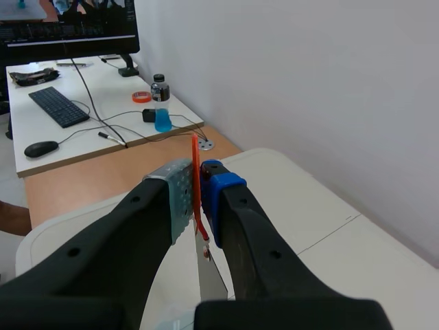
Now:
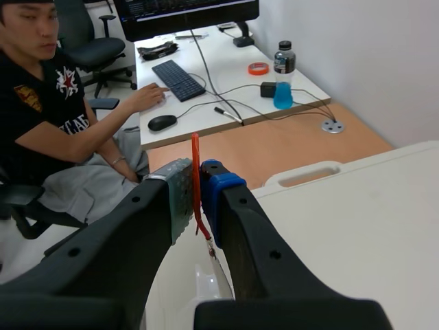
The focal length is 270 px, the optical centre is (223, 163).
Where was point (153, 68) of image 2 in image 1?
[30, 94]
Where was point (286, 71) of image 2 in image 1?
[161, 99]
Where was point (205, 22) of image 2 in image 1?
[87, 52]
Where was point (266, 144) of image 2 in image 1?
[148, 163]
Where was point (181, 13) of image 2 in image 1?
[60, 42]
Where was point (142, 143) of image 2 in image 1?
[18, 170]
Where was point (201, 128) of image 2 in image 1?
[85, 152]
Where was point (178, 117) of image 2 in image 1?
[59, 143]
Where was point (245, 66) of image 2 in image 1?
[130, 94]
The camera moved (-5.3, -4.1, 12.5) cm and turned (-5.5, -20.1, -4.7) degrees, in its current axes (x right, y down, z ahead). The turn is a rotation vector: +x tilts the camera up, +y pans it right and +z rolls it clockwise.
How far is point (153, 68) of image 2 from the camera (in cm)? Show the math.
Match in image 1: (30, 94)
Lens distortion: small
Corrected for the turn = (30, 94) rotated by (5.5, 20.1, 4.7) degrees = (151, 68)
Disparity in x = 151 − 153 = -2 px, too small to triangulate
Depth by eye ≈ 129.0 cm
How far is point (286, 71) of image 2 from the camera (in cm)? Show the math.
Match in image 1: (161, 99)
Lens distortion: small
Corrected for the turn = (161, 99) rotated by (5.5, 20.1, 4.7) degrees = (263, 71)
Disparity in x = 263 − 286 = -23 px
Pixels from centre = 263 − 223 = 40 px
Depth = (focal length × move right − pixels from centre × move ahead) ÷ disparity = (270 × (-5.3) − 40 × 12.5) ÷ (-23) = (-1431 − 500) ÷ (-23) = -1931 ÷ (-23) = 84.0 cm
